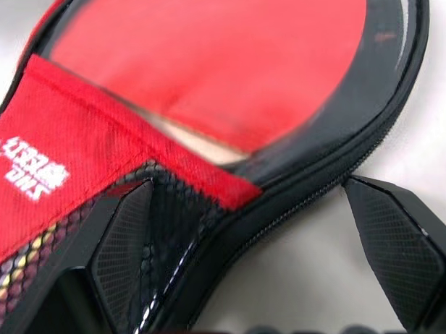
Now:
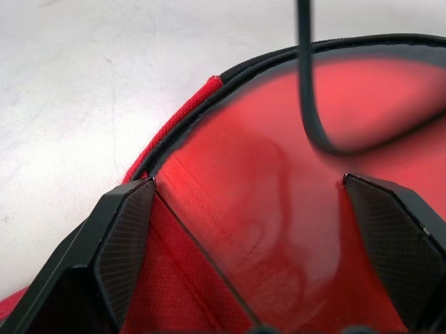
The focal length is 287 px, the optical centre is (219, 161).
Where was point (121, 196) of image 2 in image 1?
on the gripper
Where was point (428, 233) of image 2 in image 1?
on the gripper
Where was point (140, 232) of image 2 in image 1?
on the gripper
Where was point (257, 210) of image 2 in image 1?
out of view
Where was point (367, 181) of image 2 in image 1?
on the gripper
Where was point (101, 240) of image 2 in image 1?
on the gripper
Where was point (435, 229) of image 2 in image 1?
on the gripper
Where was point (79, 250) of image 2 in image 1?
on the gripper
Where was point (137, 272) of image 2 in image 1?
on the gripper
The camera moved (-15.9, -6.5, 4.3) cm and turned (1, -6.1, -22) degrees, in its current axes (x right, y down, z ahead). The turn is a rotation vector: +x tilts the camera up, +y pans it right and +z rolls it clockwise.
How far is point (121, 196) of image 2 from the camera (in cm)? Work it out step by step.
In image 1: it moves with the camera, so can't triangulate
Estimated depth ≈ 7.7 cm
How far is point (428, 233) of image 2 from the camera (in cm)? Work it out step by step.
In image 1: it moves with the camera, so can't triangulate
Estimated depth ≈ 6.3 cm
